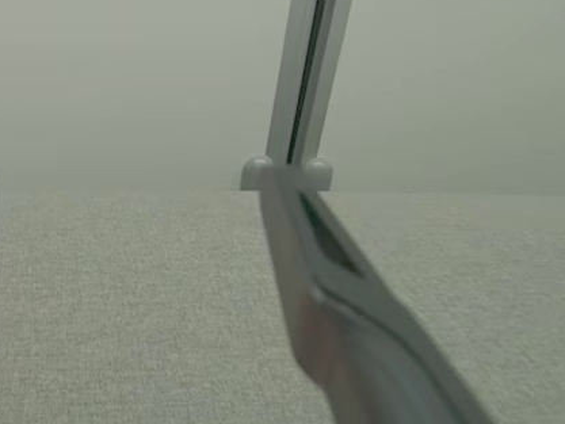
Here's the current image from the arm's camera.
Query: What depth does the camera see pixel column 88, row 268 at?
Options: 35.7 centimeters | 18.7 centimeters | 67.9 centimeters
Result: 35.7 centimeters
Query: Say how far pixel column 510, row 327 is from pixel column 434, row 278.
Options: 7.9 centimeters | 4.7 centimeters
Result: 4.7 centimeters
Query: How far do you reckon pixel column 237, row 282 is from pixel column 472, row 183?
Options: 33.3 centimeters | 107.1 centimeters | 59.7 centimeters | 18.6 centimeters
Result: 59.7 centimeters
